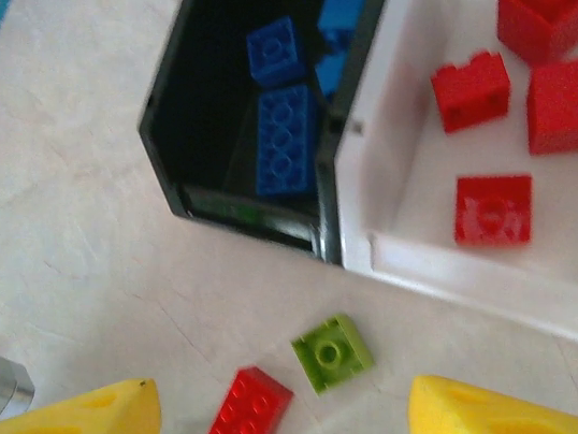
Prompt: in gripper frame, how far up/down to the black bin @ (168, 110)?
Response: 34 mm up

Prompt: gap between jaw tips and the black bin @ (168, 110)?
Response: 188 mm

